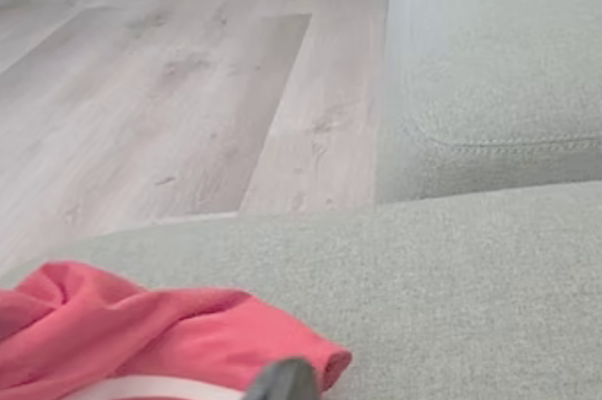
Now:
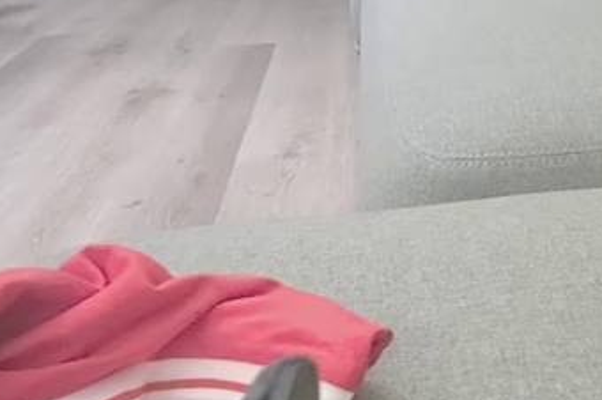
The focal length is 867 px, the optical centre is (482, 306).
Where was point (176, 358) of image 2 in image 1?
[137, 375]
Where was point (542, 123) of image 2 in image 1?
[554, 107]
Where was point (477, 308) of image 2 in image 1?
[453, 320]
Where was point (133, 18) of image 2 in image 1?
out of view
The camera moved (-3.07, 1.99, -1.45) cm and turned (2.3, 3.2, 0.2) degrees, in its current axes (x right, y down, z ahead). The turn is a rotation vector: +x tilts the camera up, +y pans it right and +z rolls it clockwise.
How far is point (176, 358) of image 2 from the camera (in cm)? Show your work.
Match in image 1: (137, 375)
Lens distortion: small
Without the rotation = (137, 375) rotated by (-2.3, -3.2, -0.2) degrees = (78, 414)
Parallax in x = 78 − 176 = -98 px
Pixels from centre = 78 − 482 = -404 px
Depth = (focal length × move right − pixels from centre × move ahead) / parallax = (867 × (-3.07) − (-404) × (-1.45)) / (-98) = (-2661.69 − 585.8) / (-98) = -3247.49 / (-98) = 33.1 cm
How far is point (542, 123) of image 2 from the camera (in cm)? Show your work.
Match in image 1: (554, 107)
Lens distortion: small
Without the rotation = (554, 107) rotated by (-2.3, -3.2, -0.2) degrees = (504, 144)
Parallax in x = 504 − 542 = -38 px
Pixels from centre = 504 − 482 = 22 px
Depth = (focal length × move right − pixels from centre × move ahead) / parallax = (867 × (-3.07) − 22 × (-1.45)) / (-38) = (-2661.69 − (-31.9)) / (-38) = -2629.79 / (-38) = 69.2 cm
